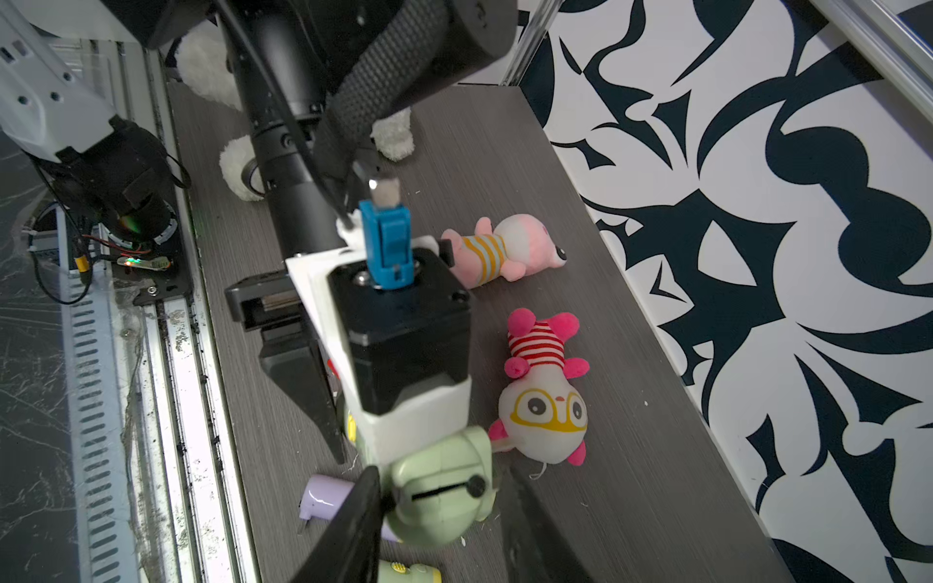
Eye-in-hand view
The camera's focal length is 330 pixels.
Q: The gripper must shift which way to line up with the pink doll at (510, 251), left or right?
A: Right.
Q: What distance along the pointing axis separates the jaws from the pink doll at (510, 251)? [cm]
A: 42 cm.
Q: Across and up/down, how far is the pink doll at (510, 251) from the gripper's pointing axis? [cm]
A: Right 9 cm and down 8 cm.
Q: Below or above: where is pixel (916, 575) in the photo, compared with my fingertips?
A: Below.
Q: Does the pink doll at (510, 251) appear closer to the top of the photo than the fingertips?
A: Yes.
